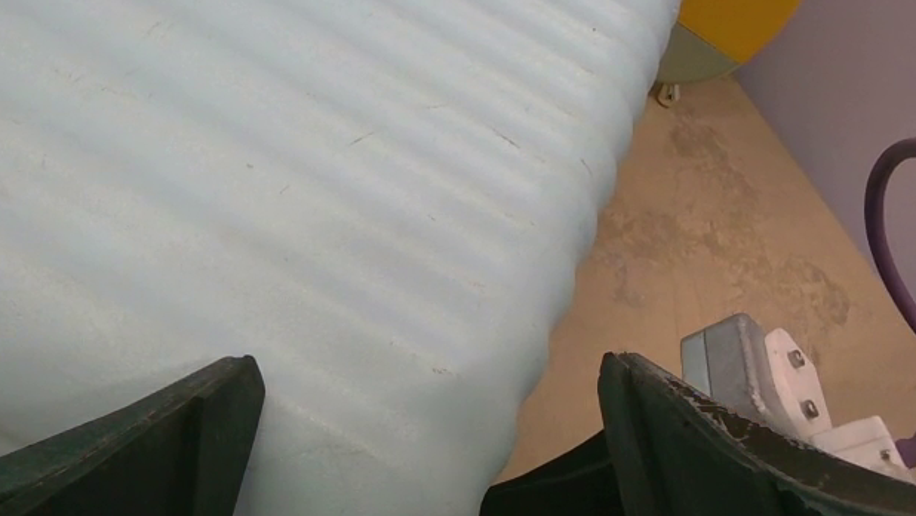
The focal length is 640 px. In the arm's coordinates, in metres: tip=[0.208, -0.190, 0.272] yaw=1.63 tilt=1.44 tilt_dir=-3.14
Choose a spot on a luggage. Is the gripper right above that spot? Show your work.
Luggage: pixel (242, 166)
Where the gripper would land: (406, 400)
Offset right in the image ≈ -0.052 m
Offset up in the image ≈ 0.064 m
Image right, in the arm's axes = (cos(yaw), sin(yaw)) = (cos(1.63), sin(1.63)) = (-0.059, 0.998)
Image up, in the arm's axes = (-sin(yaw), cos(yaw)) = (-0.998, -0.059)
Move = offset right × image right + offset up × image up = -0.052 × (-0.059, 0.998) + 0.064 × (-0.998, -0.059) = (-0.061, -0.056) m
Target = tip + move = (0.208, -0.190) + (-0.061, -0.056) = (0.147, -0.246) m
Distance to move = √((-0.061)² + (-0.056)²) = 0.083 m
Lined up (within 0.02 m)? 0.083 ≥ 0.02, so no
